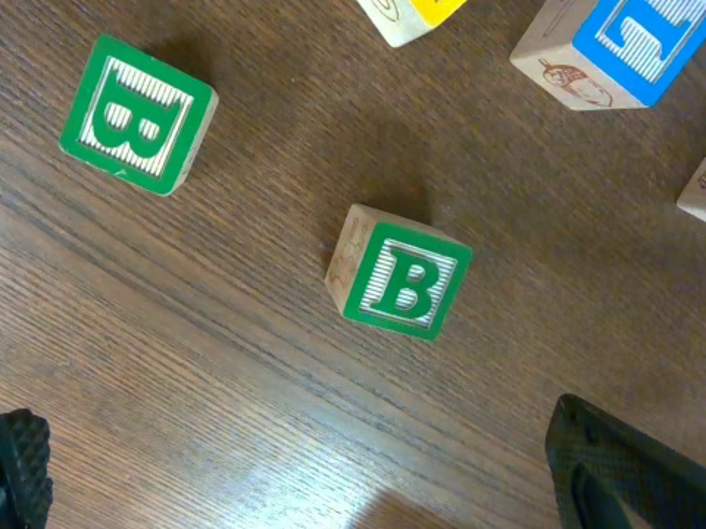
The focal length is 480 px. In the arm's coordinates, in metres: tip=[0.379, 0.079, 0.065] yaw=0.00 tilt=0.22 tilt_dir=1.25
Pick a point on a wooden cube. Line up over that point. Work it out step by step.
Wooden cube: at (402, 24)
Going straight down, the gripper lands at: (266, 310)
Error right in the picture ≈ 0.036 m
Error up in the picture ≈ 0.088 m
Picture right, in the arm's axes = (cos(yaw), sin(yaw)) = (cos(0.00), sin(0.00)) = (1.000, 0.000)
Picture up, in the arm's axes = (-sin(yaw), cos(yaw)) = (0.000, 1.000)
Move = error right × picture right + error up × picture up = 0.036 × (1.000, 0.000) + 0.088 × (0.000, 1.000) = (0.036, 0.088) m
Target = tip + move = (0.379, 0.079) + (0.036, 0.088) = (0.415, 0.167) m
Distance to move = √(0.036² + 0.088²) = 0.095 m
Already lined up (within 0.02 m)? 0.095 ≥ 0.02, so no
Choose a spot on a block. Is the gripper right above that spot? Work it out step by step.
Block: at (143, 105)
Going straight down, the gripper lands at: (266, 310)
Error right in the picture ≈ -0.031 m
Error up in the picture ≈ 0.065 m
Picture right, in the arm's axes = (cos(yaw), sin(yaw)) = (cos(0.00), sin(0.00)) = (1.000, 0.000)
Picture up, in the arm's axes = (-sin(yaw), cos(yaw)) = (0.000, 1.000)
Move = error right × picture right + error up × picture up = -0.031 × (1.000, 0.000) + 0.065 × (0.000, 1.000) = (-0.031, 0.065) m
Target = tip + move = (0.379, 0.079) + (-0.031, 0.065) = (0.348, 0.144) m
Distance to move = √((-0.031)² + 0.065²) = 0.072 m
Lined up (within 0.02 m)? 0.072 ≥ 0.02, so no
